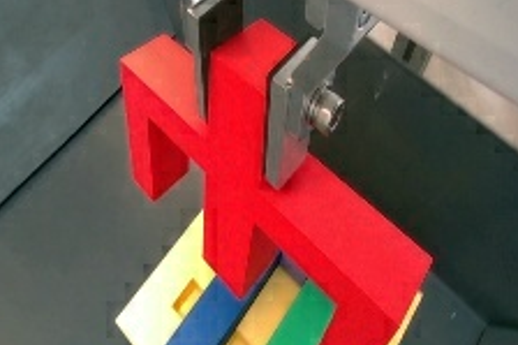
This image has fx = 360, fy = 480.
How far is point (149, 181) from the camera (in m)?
0.217
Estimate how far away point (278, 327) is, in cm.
34.3
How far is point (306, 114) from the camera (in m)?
0.115
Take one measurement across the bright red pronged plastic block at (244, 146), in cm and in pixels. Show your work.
Physical span ~ 15.3 cm
Opposite edges: (153, 41), (399, 324)
Span in the image = sqrt((399 - 153)**2 + (324 - 41)**2) = 375 px
